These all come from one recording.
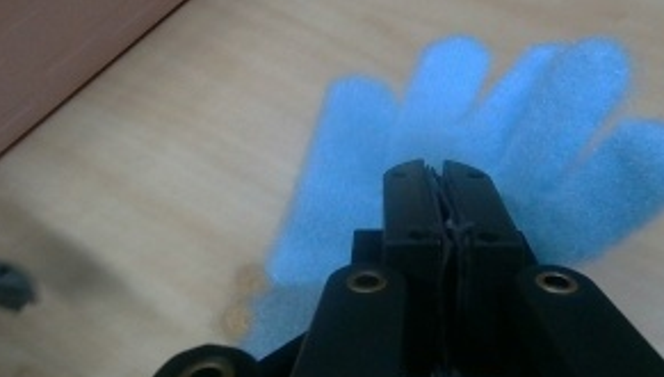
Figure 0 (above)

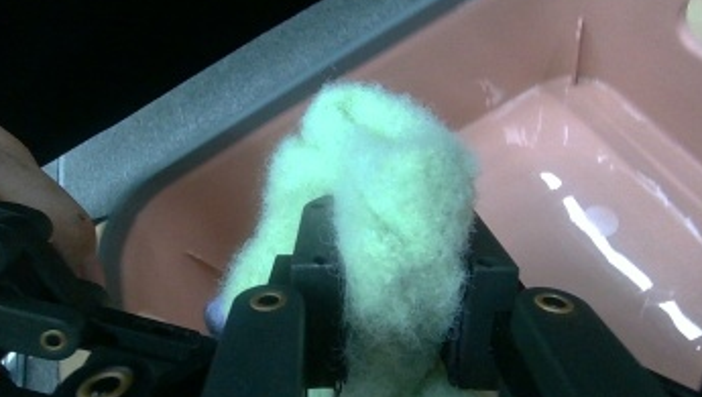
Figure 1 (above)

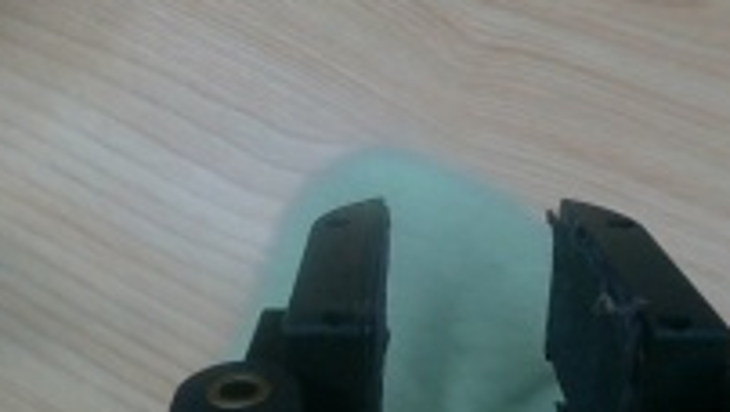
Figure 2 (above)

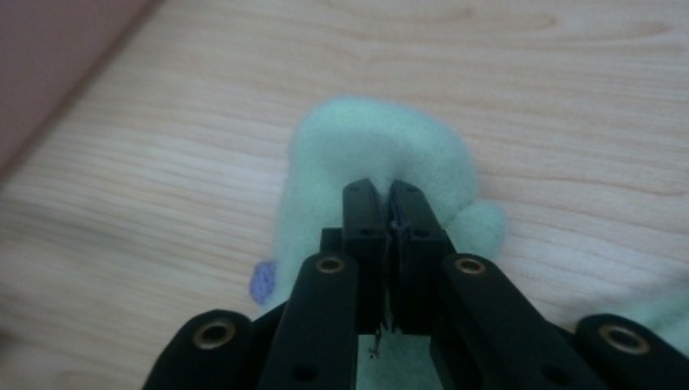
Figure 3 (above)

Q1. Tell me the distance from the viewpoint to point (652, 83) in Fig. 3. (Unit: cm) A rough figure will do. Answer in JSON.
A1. {"value_cm": 16}

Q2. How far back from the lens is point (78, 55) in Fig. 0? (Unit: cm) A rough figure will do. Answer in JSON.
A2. {"value_cm": 26}

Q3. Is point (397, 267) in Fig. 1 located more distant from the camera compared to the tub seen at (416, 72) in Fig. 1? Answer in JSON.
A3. {"value": false}

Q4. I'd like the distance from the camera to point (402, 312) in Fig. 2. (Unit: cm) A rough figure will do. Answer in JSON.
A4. {"value_cm": 14}

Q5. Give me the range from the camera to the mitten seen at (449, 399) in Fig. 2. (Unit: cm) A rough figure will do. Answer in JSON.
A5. {"value_cm": 13}

